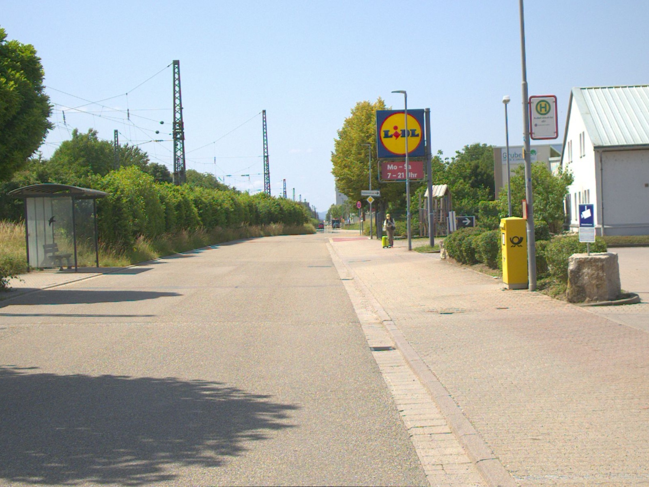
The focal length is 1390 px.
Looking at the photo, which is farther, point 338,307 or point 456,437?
point 338,307

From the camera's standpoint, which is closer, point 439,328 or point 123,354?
point 123,354

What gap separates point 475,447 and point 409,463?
710mm

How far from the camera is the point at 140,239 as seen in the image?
5054 centimetres

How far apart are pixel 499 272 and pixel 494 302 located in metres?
8.72

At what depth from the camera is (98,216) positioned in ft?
155

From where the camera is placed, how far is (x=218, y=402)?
11394 millimetres

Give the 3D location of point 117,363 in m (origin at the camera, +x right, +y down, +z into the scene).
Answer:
(-2.13, 1.23, 14.32)

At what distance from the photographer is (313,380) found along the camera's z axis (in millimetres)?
12695

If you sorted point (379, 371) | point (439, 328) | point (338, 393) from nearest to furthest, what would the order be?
point (338, 393) → point (379, 371) → point (439, 328)

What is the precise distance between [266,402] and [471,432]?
2.27 meters

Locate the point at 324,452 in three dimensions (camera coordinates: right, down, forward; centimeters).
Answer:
(0, 133, 895)

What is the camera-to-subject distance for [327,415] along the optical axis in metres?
10.6

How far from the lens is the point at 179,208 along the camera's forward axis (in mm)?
65741

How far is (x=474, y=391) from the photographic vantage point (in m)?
11.6

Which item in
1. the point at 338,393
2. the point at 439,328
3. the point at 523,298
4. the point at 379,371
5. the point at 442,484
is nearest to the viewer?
the point at 442,484

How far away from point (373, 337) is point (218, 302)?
7063mm

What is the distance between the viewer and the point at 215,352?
50.8ft

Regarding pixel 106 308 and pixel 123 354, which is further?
pixel 106 308

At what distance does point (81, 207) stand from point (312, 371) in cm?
3474

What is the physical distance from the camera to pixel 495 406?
1073cm

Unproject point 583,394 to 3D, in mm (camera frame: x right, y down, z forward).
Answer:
(2100, 1216, 11297)

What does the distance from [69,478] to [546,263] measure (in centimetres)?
1949
